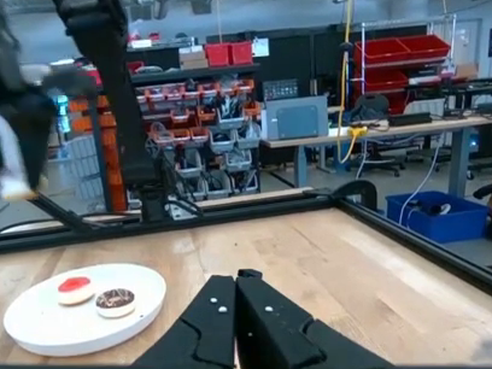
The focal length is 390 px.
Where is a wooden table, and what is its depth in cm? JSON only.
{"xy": [374, 282], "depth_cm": 48.1}
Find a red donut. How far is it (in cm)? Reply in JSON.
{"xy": [74, 286], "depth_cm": 51.0}
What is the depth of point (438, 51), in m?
3.421
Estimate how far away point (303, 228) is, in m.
0.682
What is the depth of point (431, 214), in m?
2.250
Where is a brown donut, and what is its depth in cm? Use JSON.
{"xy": [115, 302], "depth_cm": 47.1}
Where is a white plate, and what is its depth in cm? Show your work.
Pixel: (50, 324)
Edges: (5, 330), (166, 290)
Size in pixels = √((166 - 5)² + (330 - 290)²) = 166 px
Real size ≈ 18.4 cm
Depth = focal length · real size / size in pixels = 390 · 18.4 / 166 = 43.2 cm
